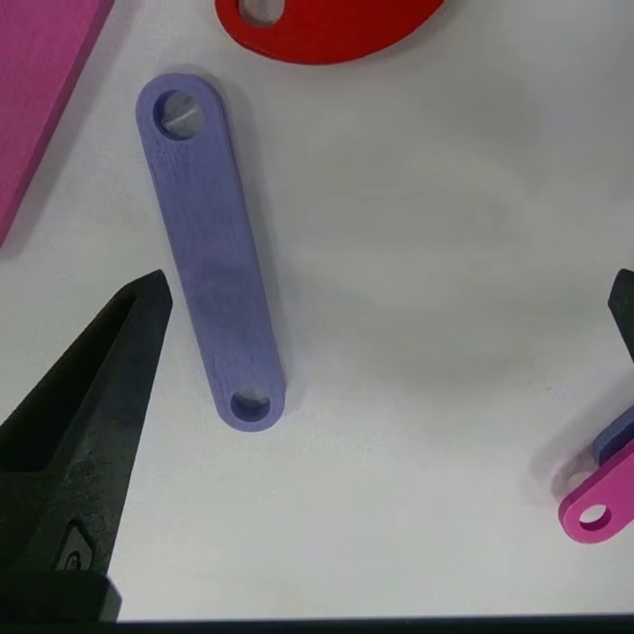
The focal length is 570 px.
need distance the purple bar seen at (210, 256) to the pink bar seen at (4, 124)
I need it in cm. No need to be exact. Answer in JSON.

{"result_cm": 5}

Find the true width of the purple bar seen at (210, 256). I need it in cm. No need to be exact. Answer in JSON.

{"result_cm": 2}

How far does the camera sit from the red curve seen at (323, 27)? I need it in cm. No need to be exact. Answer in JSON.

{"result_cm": 12}

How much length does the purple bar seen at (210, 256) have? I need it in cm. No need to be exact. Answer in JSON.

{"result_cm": 9}

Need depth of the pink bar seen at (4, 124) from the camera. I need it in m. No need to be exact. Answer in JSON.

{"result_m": 0.12}

